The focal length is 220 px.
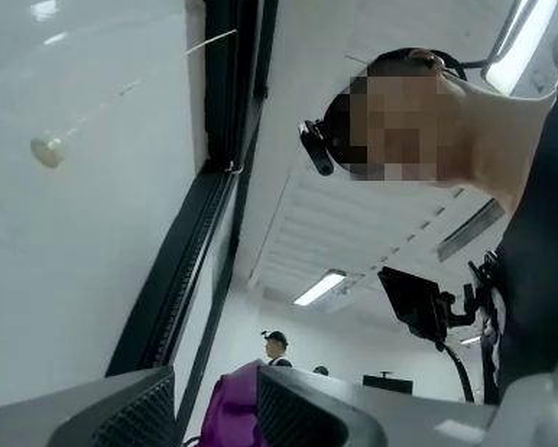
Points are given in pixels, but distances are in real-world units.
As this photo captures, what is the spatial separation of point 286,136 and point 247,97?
1.15 meters

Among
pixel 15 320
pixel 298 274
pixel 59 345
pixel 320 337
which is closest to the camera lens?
pixel 15 320

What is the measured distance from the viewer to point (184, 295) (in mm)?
389

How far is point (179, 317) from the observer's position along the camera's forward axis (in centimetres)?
36.7

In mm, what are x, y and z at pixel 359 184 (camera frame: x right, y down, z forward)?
(725, -358, 2042)

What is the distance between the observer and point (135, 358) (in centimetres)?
28.5

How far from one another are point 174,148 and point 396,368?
6019 millimetres

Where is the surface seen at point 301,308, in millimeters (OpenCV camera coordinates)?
(525, 1757, 4432)

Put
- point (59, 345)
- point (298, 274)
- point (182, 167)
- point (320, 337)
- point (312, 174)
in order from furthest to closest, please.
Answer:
point (320, 337), point (298, 274), point (312, 174), point (182, 167), point (59, 345)

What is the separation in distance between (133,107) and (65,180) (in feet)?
0.47

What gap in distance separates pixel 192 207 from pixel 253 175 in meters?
1.45

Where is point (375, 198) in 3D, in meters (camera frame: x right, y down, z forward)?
(0.918, -0.247, 2.147)

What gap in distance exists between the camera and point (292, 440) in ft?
0.23

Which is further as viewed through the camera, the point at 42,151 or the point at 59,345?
the point at 59,345

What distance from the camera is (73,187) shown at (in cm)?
16.1

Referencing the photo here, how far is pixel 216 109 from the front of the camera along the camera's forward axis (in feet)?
1.66

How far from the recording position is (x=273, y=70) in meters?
1.22

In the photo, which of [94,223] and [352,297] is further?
[352,297]

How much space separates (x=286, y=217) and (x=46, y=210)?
2.40m

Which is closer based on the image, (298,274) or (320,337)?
(298,274)

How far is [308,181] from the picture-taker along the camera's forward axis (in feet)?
6.82

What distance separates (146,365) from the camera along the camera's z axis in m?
0.29

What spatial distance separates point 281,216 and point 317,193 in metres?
0.44
